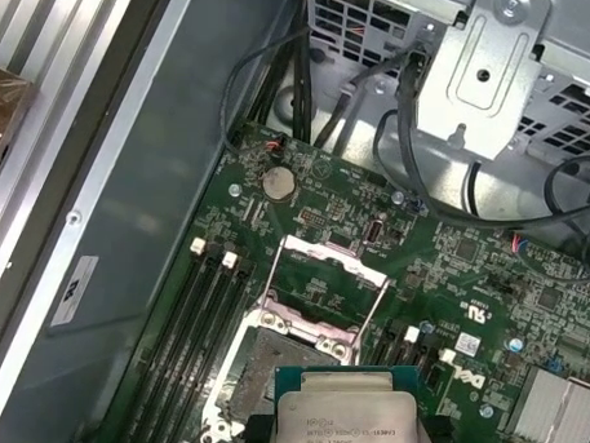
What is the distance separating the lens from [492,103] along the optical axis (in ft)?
0.77

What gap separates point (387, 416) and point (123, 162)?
122mm

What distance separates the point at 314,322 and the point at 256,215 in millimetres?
74

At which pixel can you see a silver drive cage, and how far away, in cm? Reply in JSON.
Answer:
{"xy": [502, 38], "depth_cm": 23.9}

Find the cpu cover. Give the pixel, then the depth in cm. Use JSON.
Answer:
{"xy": [328, 252], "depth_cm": 31.4}

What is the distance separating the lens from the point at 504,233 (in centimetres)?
31.1

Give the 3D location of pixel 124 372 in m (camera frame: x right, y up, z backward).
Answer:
(-0.104, -0.093, -0.315)

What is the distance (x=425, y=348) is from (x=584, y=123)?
0.15 m

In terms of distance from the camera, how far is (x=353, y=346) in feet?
1.00

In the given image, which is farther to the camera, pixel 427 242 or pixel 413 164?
pixel 427 242

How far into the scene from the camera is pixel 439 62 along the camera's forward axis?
238 millimetres

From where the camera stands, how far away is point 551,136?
30.7 cm

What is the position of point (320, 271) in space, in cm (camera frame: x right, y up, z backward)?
(1.6, -3.1, -31.3)

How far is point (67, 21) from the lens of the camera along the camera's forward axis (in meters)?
0.36

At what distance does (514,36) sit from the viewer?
0.782 ft

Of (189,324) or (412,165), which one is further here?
(189,324)

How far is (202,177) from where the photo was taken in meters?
0.31

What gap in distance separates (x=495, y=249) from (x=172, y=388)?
0.21 meters

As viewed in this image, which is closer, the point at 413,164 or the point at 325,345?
the point at 413,164
